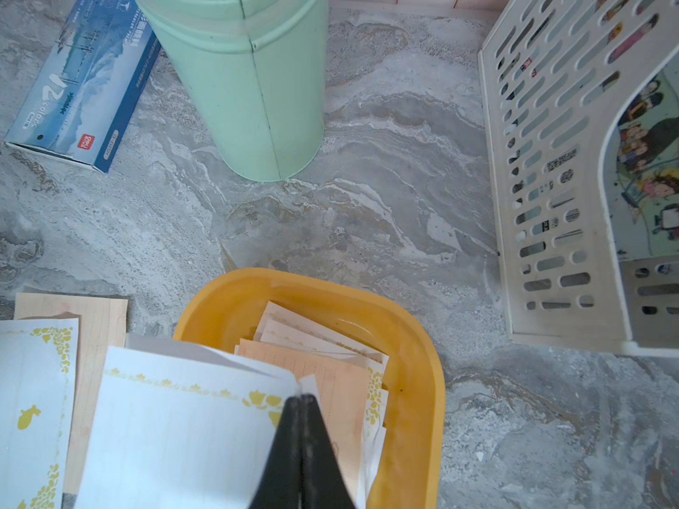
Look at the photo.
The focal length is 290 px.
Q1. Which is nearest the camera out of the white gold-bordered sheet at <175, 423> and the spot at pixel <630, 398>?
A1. white gold-bordered sheet at <175, 423>

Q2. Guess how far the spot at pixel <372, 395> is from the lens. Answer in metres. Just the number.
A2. 0.218

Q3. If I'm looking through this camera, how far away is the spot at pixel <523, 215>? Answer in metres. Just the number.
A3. 0.242

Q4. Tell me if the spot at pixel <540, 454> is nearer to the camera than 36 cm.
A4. yes

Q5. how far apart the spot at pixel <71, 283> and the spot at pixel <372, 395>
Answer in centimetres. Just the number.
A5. 27.5

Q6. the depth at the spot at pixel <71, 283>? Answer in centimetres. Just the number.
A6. 22.7

